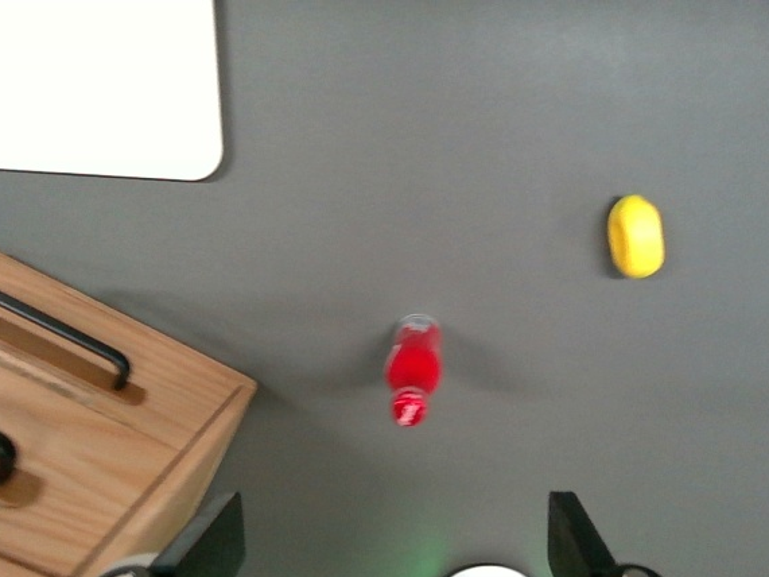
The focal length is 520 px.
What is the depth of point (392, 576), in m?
0.70
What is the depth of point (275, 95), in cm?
51.2
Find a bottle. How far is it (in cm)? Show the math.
Pixel: (414, 364)
Opposite edges: (385, 370), (441, 370)
Apparent span = 441 - 385 = 56 px
Actual span ≈ 5.4 cm
Depth = focal length · actual span / apparent span = 520 · 5.4 / 56 = 50.1 cm
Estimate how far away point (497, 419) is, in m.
0.63
